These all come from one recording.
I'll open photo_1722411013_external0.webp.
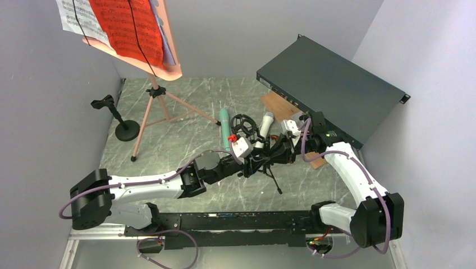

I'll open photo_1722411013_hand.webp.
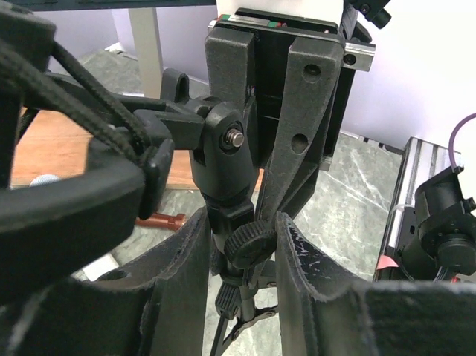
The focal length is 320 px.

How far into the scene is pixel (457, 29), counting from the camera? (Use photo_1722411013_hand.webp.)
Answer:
18.0 inches
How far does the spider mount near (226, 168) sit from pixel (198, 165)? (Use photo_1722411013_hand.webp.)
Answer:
0.4 inches
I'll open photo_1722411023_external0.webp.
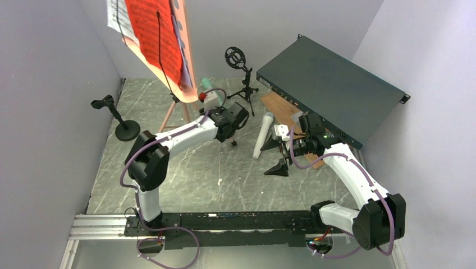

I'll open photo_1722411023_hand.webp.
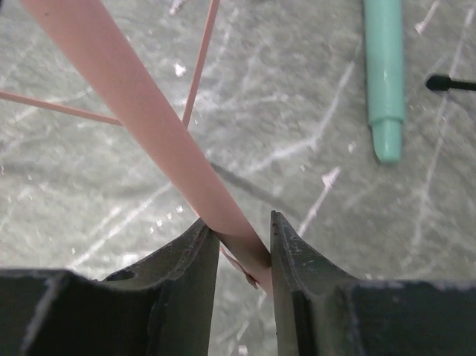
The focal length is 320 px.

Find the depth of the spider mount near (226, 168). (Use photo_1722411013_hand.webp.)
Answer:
4.7 inches
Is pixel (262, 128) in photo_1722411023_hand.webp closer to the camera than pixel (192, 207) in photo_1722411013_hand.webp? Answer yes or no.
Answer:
Yes
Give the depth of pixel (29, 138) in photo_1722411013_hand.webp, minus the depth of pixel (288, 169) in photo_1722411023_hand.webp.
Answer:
9.2 inches
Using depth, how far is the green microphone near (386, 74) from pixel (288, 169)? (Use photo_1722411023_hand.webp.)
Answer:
4.8 inches
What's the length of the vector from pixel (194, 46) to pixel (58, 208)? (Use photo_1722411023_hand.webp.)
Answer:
7.8 inches
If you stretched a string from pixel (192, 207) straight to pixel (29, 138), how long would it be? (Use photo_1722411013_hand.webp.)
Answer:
11.4 inches
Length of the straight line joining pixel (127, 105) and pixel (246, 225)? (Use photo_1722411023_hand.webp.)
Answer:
2.4 inches
